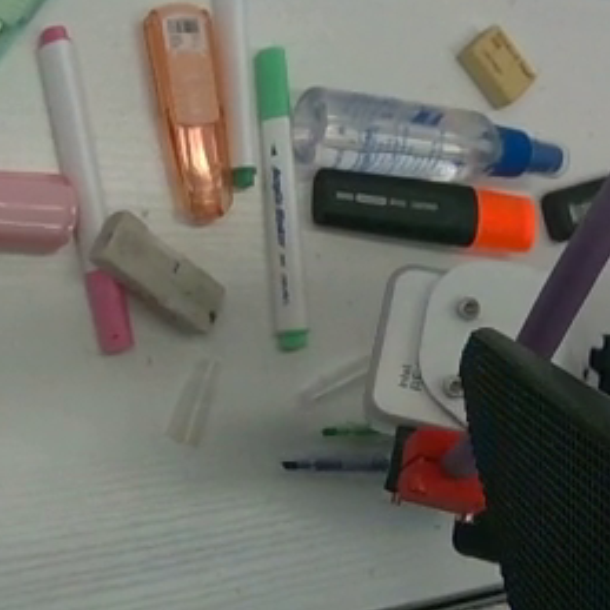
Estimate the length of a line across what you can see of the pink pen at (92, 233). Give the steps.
Real size ≈ 12.3 cm
Opposite edges: (51, 26), (116, 352)
Size in the image = sqrt((116 - 51)^2 + (352 - 26)^2) = 332 px
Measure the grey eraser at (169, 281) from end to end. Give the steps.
Real size ≈ 5.4 cm
Opposite edges: (101, 230), (216, 317)
Size in the image = sqrt((216 - 101)^2 + (317 - 230)^2) = 144 px
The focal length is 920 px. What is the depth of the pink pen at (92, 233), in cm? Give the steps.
Depth = focal length * real size / size in the image = 920 * 12.3 / 332 = 34.1 cm
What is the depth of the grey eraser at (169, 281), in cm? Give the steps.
Depth = focal length * real size / size in the image = 920 * 5.4 / 144 = 34.5 cm
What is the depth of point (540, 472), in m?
0.117
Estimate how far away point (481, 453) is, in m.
0.142
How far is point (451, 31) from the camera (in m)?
0.425
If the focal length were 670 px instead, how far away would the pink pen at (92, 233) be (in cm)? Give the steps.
Depth = focal length * real size / size in the image = 670 * 12.3 / 332 = 24.8 cm
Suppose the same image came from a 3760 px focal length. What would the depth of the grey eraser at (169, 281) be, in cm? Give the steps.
Depth = focal length * real size / size in the image = 3760 * 5.4 / 144 = 141.0 cm
